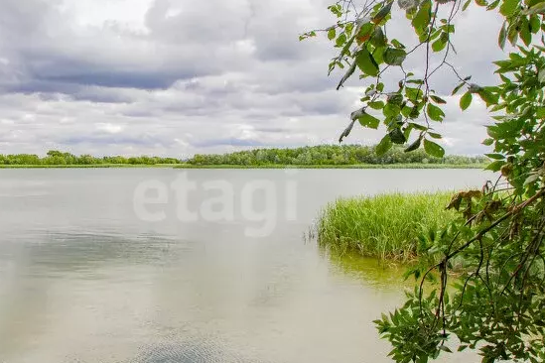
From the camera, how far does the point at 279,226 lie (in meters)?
18.8

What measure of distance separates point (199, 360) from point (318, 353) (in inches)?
55.1

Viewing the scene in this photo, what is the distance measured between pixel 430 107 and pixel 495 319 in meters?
1.41

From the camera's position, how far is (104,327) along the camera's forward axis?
6.86 meters

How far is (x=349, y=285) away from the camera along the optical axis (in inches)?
388

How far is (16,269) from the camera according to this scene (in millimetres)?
10159

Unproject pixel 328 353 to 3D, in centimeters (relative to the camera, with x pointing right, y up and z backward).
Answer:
(63, -201, -628)

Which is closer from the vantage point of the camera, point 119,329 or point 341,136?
point 341,136

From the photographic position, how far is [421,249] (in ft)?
9.00

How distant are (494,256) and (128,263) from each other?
9.75 metres

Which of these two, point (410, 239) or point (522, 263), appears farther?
point (410, 239)

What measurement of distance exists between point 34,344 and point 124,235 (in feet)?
31.2

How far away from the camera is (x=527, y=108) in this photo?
2.61m

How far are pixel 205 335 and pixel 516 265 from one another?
4857 mm

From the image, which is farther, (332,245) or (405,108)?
(332,245)

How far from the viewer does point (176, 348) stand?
20.5 feet

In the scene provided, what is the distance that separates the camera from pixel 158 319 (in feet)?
24.1

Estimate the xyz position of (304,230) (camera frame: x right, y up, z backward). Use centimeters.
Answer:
(97, -159, -1738)

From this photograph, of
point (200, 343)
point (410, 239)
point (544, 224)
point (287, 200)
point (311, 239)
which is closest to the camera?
point (544, 224)

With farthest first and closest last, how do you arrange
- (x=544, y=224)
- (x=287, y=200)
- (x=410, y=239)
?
(x=287, y=200) → (x=410, y=239) → (x=544, y=224)

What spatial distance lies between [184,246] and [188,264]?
99.9 inches

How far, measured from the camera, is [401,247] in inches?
482

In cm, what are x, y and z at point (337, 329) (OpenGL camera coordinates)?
(84, -198, -722)
